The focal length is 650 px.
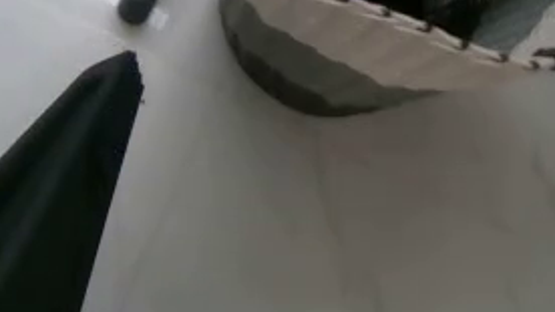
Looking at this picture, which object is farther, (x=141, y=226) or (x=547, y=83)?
(x=547, y=83)

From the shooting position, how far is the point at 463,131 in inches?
40.44

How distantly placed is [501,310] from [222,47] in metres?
0.594

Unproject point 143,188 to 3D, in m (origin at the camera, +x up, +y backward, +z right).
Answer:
(-0.040, -0.862, -0.168)

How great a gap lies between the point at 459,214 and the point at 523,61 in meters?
0.534

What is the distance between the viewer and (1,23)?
823 millimetres

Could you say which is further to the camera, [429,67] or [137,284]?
[137,284]

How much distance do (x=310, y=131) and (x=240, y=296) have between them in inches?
9.71

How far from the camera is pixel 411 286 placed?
0.971 metres

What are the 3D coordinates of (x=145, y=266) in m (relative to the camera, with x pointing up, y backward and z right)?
(-0.138, -0.855, -0.162)

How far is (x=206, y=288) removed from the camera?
876 millimetres

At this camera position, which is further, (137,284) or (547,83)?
(547,83)

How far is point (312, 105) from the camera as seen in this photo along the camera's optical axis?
858 millimetres

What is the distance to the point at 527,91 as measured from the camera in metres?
1.071

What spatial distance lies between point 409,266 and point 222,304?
0.935ft

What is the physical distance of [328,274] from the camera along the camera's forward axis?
36.72 inches

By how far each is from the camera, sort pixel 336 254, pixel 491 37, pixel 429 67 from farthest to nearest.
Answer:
pixel 336 254 > pixel 491 37 > pixel 429 67

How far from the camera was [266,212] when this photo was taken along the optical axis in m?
0.911

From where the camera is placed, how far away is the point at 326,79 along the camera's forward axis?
696 millimetres

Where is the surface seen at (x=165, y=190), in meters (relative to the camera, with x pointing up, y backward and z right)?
(-0.043, -0.871, -0.142)

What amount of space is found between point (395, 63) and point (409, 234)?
1.532 ft

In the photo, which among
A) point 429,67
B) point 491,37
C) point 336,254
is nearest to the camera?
point 429,67

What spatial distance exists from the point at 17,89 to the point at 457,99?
644 mm
